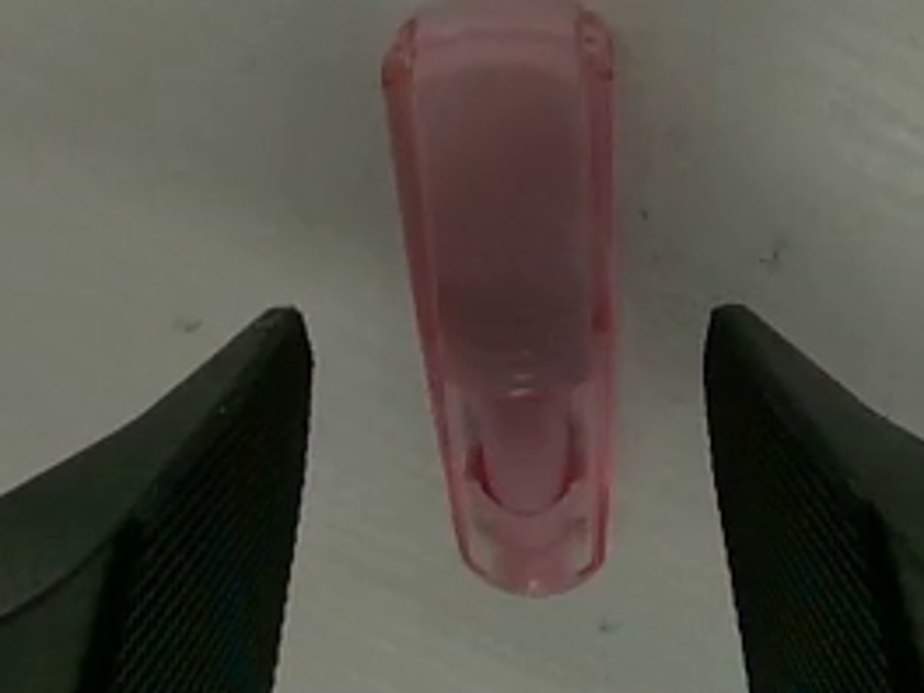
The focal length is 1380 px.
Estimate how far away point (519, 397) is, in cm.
17.6
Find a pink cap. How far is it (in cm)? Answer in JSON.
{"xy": [498, 71], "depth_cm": 15.3}
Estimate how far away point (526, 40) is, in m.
0.152
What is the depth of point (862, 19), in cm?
16.2
